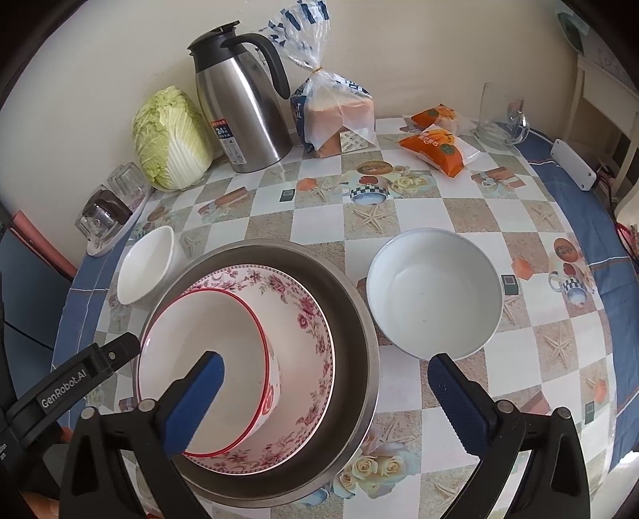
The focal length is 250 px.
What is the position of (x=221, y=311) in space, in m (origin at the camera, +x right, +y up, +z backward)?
(-0.076, -0.022, -0.169)

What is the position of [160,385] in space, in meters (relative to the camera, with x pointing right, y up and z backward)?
(-0.130, -0.083, -0.151)

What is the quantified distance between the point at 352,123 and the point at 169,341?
1.174 feet

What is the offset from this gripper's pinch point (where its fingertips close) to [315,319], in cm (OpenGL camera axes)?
(-0.7, 0.8, -5.4)

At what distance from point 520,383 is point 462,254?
0.141m

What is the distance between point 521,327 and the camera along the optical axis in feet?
0.615

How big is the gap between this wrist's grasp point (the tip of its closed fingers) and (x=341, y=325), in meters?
0.048

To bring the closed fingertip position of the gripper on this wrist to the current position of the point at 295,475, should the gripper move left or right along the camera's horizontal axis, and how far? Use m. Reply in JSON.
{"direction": "left", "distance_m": 0.020}

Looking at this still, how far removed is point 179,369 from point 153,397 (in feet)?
0.126

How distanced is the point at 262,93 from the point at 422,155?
26.9cm

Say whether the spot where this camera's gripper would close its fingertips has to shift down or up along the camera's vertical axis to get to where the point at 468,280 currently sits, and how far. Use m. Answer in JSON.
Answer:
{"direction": "up", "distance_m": 0.038}

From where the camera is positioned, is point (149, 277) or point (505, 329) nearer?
point (505, 329)

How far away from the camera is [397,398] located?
18.9 cm

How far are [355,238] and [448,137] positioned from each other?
222mm

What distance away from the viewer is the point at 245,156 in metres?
0.369

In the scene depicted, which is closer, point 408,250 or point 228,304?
point 228,304

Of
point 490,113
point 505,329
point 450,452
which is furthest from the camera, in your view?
point 490,113

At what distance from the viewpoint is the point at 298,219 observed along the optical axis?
311 millimetres

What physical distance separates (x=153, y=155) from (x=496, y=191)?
559 mm

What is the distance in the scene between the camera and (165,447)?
53mm

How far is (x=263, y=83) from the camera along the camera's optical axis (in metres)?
0.287

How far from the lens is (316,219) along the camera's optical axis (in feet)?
0.997

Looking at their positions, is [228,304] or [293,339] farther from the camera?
[293,339]

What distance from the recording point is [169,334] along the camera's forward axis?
166mm

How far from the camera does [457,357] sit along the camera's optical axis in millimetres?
150

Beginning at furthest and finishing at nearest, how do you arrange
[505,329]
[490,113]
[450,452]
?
[490,113]
[505,329]
[450,452]

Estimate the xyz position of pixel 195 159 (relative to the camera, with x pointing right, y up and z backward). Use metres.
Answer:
(-0.237, 0.226, -0.369)
